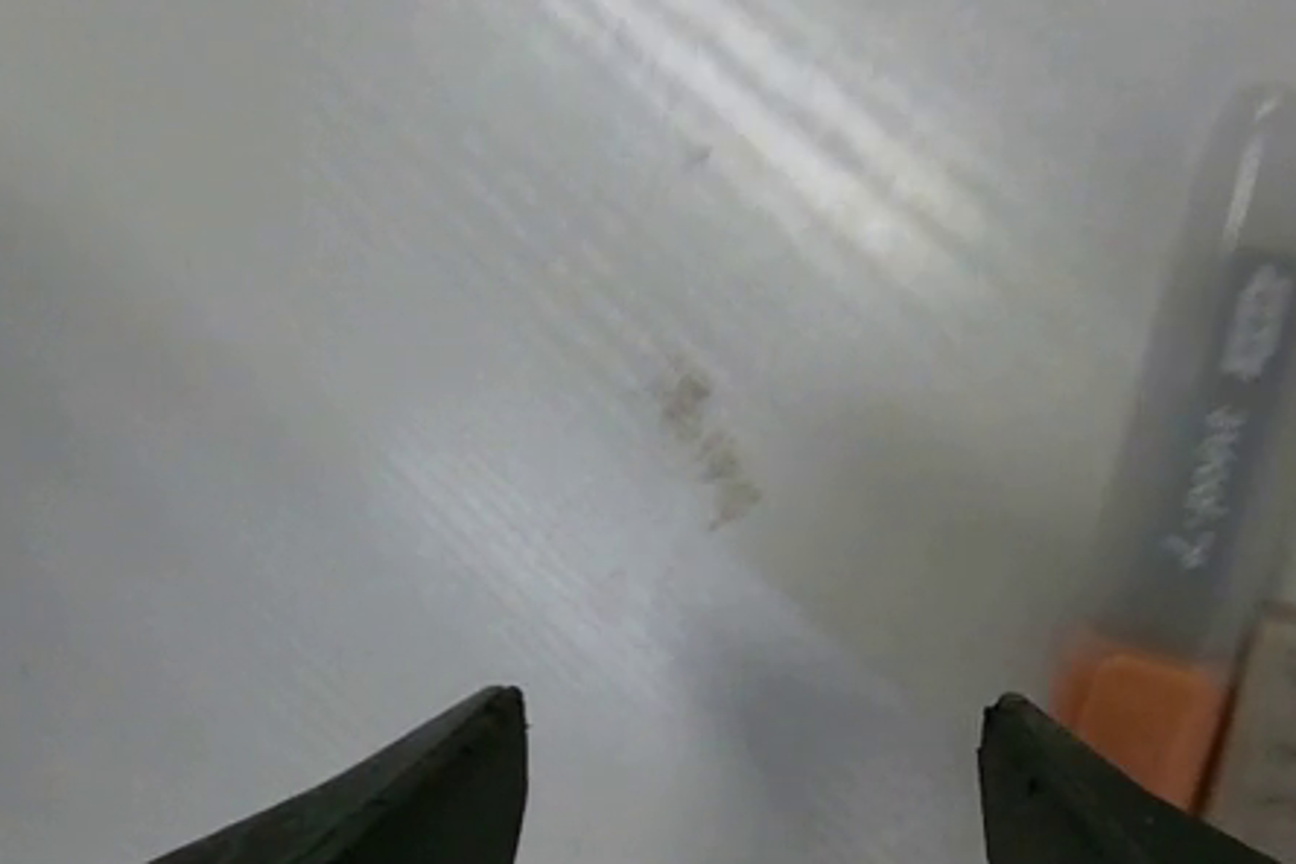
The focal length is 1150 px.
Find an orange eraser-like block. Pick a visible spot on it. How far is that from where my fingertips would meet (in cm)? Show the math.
Where the fingertips would meet: pixel (747, 717), depth ≈ 14.9 cm
Orange eraser-like block: pixel (1148, 710), depth ≈ 15.6 cm
Ahead = object depth − fingertip depth = 15.6 − 14.9 = 0.7 cm
Right of the fingertips ≈ 5.4 cm
Down from the fingertips ≈ 0.0 cm
Total distance = √(ahead² + right² + down²) = √(0.7² + 5.4² + 0.0²) = 5.4 cm
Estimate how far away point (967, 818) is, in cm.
18.3
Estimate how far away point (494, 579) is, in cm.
19.2
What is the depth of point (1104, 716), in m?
0.158
